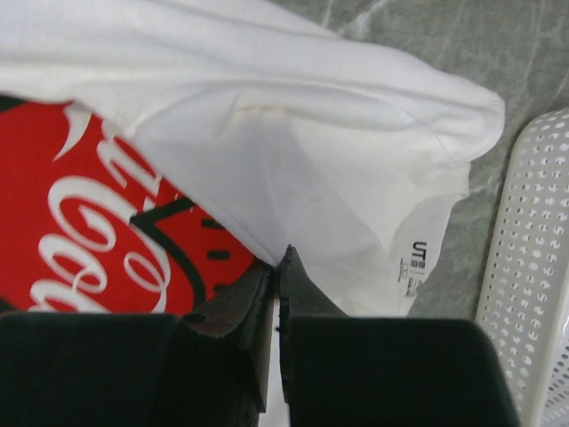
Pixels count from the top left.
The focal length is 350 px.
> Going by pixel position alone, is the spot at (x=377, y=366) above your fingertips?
No.
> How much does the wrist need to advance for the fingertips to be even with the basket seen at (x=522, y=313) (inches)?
1.8in.
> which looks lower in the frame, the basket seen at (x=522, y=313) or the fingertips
The basket seen at (x=522, y=313).
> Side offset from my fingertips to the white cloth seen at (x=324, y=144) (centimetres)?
Right: 2.7cm.
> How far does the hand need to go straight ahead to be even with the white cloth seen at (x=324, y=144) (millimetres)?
102mm.
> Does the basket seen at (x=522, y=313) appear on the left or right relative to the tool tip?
Right.
